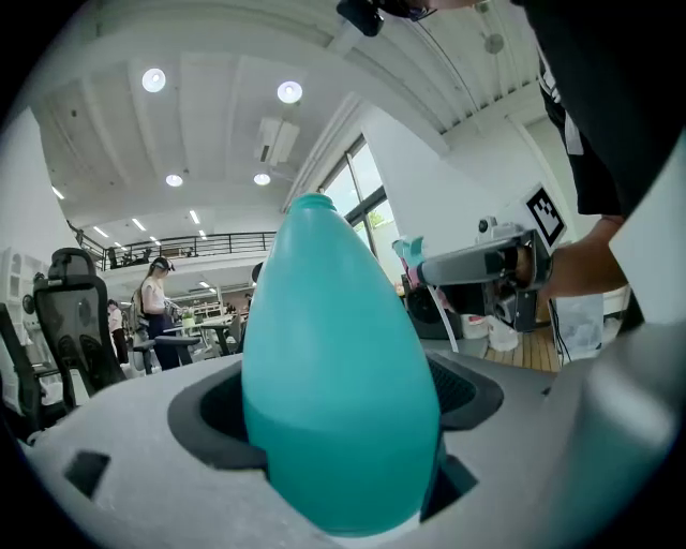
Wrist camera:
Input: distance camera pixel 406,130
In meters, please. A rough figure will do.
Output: 2.2 m
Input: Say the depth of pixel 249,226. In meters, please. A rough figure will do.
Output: 5.4 m
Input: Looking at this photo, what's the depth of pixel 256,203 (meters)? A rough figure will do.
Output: 5.6 m
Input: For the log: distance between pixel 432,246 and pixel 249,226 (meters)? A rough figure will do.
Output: 6.0 m
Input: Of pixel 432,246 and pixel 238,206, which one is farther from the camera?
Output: Pixel 238,206
